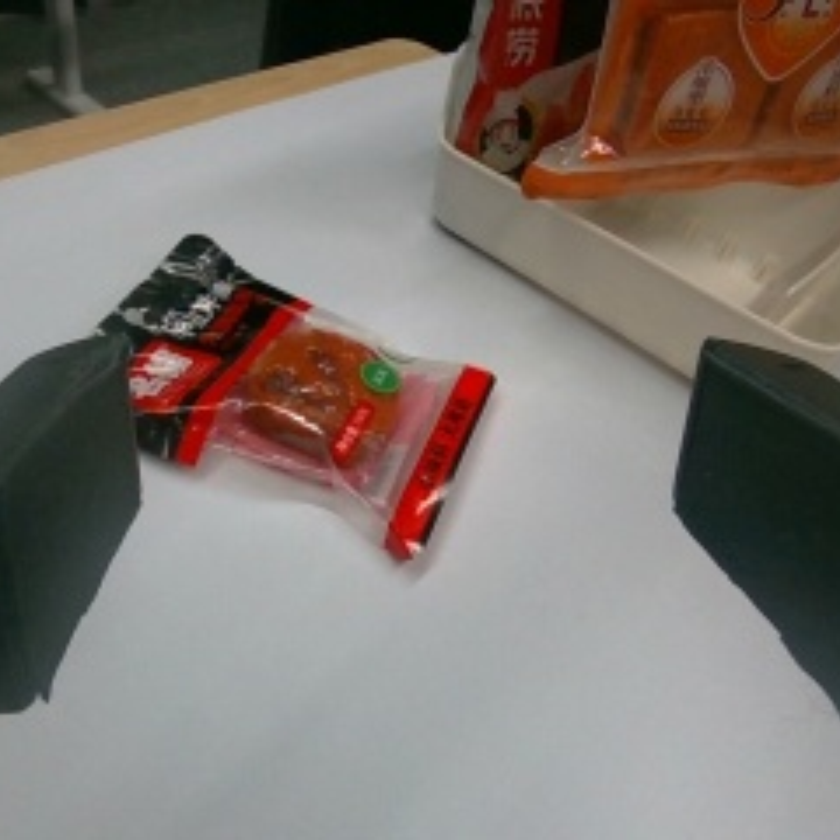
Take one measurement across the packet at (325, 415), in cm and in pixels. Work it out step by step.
Real size: about 15.4 cm
Edge pixels: (113, 314), (454, 476)
Size in pixels = sqrt((454 - 113)^2 + (476 - 314)^2) = 378 px
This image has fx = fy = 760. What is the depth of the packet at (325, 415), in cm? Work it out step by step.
Depth = focal length * real size / size in pixels = 760 * 15.4 / 378 = 31.0 cm
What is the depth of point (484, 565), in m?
0.274
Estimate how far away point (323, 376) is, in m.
0.299
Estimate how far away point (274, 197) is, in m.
0.423
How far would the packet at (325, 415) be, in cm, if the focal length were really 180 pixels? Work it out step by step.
Depth = focal length * real size / size in pixels = 180 * 15.4 / 378 = 7.3 cm
